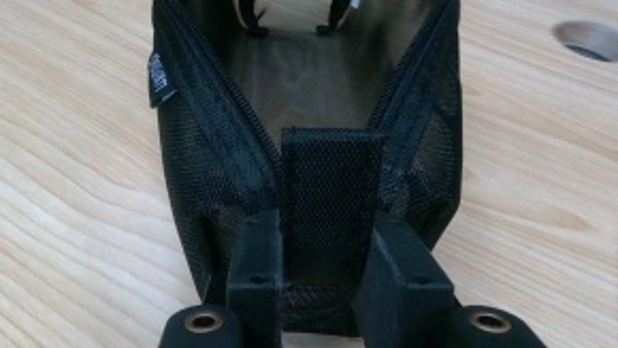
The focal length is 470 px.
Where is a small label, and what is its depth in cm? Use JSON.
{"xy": [163, 90], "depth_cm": 11.7}
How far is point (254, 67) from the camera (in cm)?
24.5
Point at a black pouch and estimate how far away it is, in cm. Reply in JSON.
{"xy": [275, 62], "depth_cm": 24.6}
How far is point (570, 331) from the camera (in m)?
0.16
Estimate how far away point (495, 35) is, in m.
0.28
